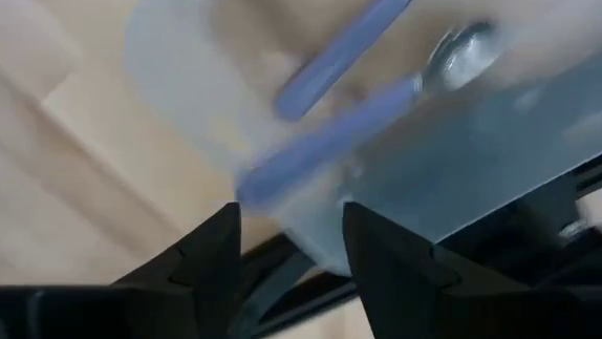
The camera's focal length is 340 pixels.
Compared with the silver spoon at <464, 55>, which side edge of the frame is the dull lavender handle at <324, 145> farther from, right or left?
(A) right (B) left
(A) right
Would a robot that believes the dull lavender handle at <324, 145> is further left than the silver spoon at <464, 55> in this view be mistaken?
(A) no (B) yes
(A) no
